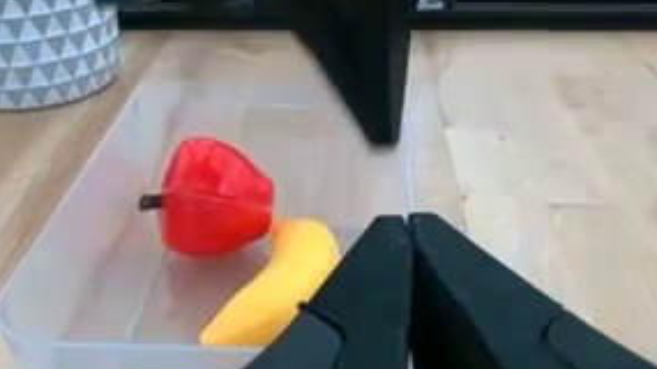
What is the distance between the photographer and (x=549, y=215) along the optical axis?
1.419 ft

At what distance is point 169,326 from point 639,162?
0.315 metres

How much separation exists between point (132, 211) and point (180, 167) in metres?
0.082

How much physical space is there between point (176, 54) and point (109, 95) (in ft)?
0.315

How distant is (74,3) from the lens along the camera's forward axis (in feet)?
1.770

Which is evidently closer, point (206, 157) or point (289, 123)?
point (206, 157)

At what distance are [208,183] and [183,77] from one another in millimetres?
273

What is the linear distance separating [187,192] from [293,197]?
100mm

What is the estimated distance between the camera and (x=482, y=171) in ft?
1.559

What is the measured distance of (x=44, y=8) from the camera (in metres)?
0.525

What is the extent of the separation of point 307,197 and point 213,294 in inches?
3.99

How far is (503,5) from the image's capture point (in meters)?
0.730

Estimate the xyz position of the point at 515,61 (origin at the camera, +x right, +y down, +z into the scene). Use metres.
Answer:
(0.163, -0.109, 0.644)

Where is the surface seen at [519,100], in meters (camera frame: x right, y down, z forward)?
(0.147, -0.066, 0.571)

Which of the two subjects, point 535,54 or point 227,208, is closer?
point 227,208

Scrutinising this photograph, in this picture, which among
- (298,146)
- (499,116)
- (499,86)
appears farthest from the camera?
(499,86)

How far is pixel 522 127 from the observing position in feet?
1.741

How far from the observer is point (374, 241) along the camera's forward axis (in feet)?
0.312

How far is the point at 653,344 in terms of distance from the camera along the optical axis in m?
0.340

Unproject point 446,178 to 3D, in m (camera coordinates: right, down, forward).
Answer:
(0.074, -0.005, 0.470)

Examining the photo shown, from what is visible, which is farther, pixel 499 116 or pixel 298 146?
pixel 499 116

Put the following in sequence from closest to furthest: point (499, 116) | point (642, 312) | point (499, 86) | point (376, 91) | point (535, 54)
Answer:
point (376, 91) < point (642, 312) < point (499, 116) < point (499, 86) < point (535, 54)

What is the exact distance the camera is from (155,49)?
2.203 feet
